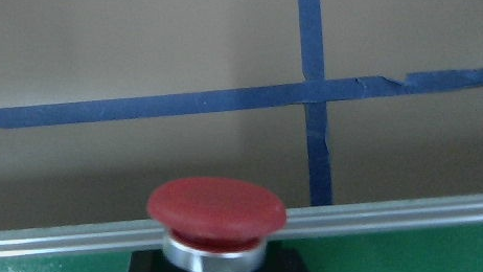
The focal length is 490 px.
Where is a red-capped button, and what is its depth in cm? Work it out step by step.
Location: (215, 214)
Edges: (150, 214), (285, 214)
Apparent span = 285 - 150 = 135 px
True span ≈ 3.9 cm
Depth = focal length · true span / apparent span = 490 · 3.9 / 135 = 14.2 cm
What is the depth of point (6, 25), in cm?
23.4
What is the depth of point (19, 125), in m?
0.235
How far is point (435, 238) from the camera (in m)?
0.158
